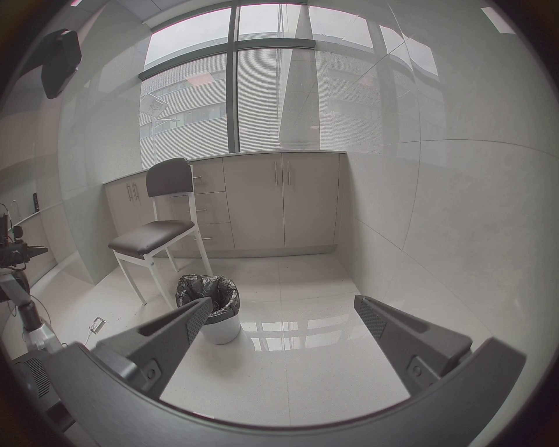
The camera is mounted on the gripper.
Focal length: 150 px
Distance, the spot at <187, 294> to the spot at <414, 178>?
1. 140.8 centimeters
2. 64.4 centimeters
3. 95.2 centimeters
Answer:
3. 95.2 centimeters
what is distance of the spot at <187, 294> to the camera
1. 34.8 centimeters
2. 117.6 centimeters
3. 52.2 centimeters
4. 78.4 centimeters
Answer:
3. 52.2 centimeters
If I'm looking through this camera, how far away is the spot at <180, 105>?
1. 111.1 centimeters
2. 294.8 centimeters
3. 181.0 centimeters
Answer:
1. 111.1 centimeters
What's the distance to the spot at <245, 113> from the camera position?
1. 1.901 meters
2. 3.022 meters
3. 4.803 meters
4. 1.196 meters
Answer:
4. 1.196 meters
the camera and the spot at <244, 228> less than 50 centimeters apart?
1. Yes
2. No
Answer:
2. No
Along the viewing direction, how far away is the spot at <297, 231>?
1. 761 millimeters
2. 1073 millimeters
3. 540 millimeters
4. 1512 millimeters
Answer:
2. 1073 millimeters
